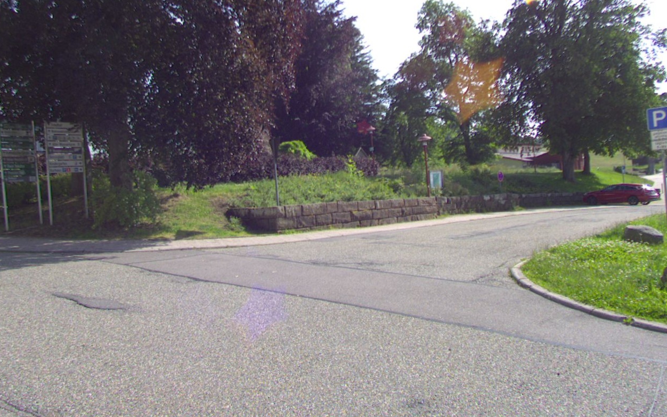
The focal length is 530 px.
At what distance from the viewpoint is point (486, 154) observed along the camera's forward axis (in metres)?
69.7

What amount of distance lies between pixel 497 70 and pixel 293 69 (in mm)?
36673

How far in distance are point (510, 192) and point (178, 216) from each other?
26.6 meters

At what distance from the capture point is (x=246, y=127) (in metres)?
13.4

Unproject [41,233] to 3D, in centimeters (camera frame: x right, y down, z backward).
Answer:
(-728, 63, -1290)

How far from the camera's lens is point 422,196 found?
990 inches

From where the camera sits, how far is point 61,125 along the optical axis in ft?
45.9

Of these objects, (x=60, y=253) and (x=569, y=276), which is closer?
(x=569, y=276)

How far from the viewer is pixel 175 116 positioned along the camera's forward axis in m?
12.9

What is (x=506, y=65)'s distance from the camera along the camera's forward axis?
39116mm

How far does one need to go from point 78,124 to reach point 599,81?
120ft

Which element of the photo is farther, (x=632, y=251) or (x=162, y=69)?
(x=162, y=69)

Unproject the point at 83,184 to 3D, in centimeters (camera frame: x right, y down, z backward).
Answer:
(-805, -74, -1664)

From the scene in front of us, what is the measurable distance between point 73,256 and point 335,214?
8366 millimetres

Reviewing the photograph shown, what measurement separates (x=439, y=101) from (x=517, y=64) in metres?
30.6

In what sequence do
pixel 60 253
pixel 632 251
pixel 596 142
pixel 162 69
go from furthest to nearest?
pixel 596 142 → pixel 162 69 → pixel 60 253 → pixel 632 251

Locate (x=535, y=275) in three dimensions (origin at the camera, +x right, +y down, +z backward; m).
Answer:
(2.83, 0.91, -7.72)

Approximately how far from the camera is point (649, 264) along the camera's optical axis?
7997 mm

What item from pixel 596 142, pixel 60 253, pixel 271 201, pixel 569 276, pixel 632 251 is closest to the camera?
pixel 569 276

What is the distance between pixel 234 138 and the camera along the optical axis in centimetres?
1357

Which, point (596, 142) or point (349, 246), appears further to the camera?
point (596, 142)

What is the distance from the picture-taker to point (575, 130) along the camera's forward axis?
42.4m

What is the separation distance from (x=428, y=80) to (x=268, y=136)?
56094mm
